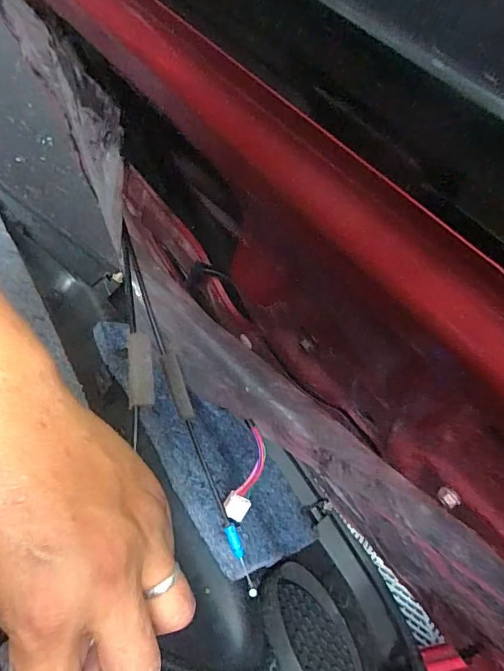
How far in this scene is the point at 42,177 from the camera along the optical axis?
1.02m

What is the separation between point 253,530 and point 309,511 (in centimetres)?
27.6

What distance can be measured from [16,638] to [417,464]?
0.20m

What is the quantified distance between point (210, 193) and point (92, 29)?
40.0cm

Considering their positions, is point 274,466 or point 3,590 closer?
point 3,590

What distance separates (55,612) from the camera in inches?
6.25

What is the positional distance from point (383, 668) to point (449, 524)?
443mm

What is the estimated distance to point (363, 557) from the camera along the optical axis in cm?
67.5

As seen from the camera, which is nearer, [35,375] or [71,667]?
[71,667]

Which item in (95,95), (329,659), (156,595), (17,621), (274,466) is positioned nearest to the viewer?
(17,621)

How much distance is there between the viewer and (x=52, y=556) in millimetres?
167

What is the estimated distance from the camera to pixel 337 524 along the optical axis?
0.71 metres

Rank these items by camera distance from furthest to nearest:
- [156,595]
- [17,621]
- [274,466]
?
[274,466] → [156,595] → [17,621]

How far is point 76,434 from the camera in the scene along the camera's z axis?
20.6 cm

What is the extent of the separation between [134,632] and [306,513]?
22.87 inches

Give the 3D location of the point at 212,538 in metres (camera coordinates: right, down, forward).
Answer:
(-0.039, 0.199, 0.428)

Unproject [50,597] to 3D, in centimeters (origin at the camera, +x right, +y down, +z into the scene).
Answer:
(-7.3, 9.6, 16.0)

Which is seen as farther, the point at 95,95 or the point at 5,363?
the point at 95,95

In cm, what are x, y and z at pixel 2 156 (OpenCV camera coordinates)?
(-55.0, -39.6, 96.9)

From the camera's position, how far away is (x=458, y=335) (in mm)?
138

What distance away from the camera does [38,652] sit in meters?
0.16

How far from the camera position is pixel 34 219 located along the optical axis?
2.059 feet
